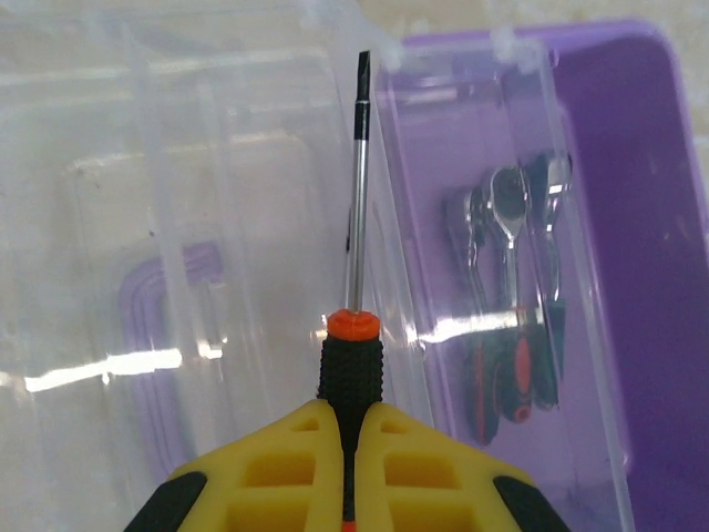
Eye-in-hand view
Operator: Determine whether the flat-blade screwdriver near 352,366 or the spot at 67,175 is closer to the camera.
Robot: flat-blade screwdriver near 352,366
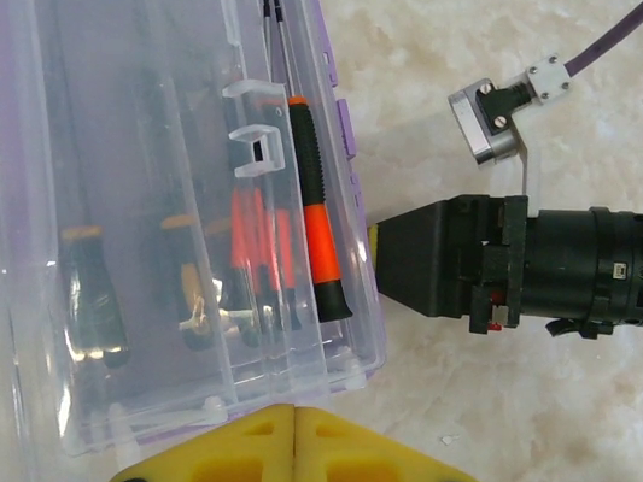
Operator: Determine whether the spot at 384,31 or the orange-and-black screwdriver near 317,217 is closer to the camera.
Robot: orange-and-black screwdriver near 317,217
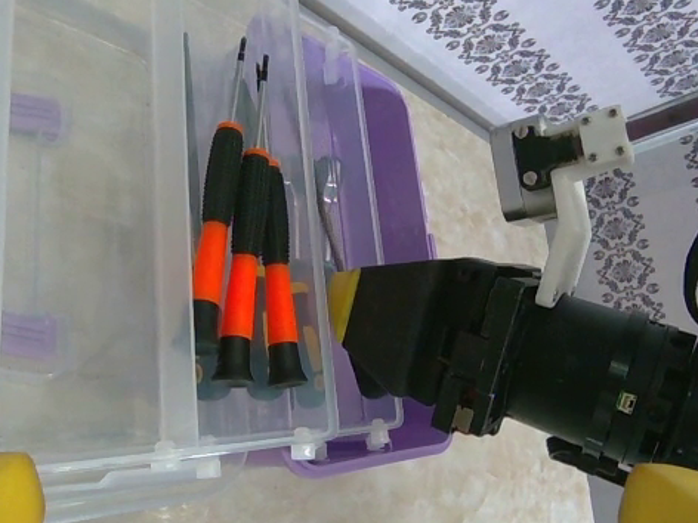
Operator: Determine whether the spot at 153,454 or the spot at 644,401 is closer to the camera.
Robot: spot at 153,454
